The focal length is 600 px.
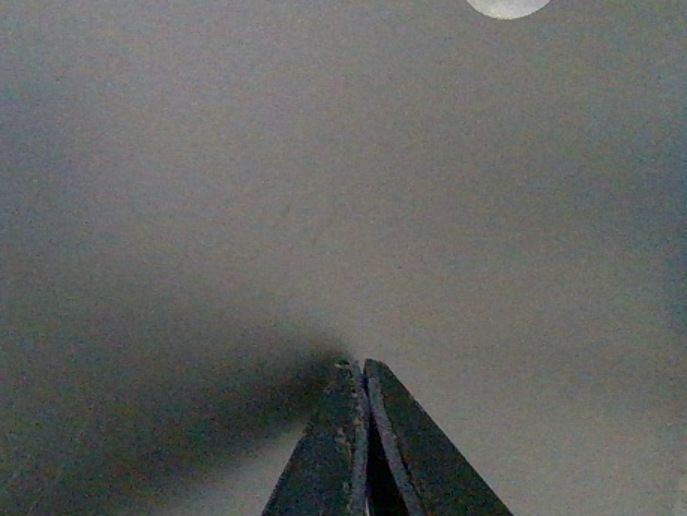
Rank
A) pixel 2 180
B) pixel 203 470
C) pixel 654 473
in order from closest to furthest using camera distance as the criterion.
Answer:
pixel 2 180 → pixel 203 470 → pixel 654 473

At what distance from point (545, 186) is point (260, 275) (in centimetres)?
6.1

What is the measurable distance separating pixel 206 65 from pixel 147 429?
0.178 ft

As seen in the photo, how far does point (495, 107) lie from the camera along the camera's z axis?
0.11 metres

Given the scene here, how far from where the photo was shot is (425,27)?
0.10 meters

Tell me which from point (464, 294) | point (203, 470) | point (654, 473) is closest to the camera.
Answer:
point (203, 470)

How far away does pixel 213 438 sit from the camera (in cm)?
9.3

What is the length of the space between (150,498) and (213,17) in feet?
0.24

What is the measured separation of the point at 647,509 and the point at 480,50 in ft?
0.50

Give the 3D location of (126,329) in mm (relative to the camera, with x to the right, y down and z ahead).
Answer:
(-31, 10, 83)

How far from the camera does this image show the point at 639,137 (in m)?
0.13

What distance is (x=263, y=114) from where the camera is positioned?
8.9 centimetres

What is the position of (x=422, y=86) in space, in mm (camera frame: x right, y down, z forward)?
(13, -29, 101)

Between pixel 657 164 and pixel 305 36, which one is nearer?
pixel 305 36

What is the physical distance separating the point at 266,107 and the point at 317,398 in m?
0.05

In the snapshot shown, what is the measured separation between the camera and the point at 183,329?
8.8 cm

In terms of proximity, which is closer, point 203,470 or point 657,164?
point 203,470

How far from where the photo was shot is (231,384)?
9.4cm

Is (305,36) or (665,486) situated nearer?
(305,36)

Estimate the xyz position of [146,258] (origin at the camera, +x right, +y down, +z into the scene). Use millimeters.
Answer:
(-28, 0, 83)

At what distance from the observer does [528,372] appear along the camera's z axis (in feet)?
0.42

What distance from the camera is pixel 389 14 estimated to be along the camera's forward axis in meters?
0.10

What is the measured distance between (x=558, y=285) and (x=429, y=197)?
41 mm
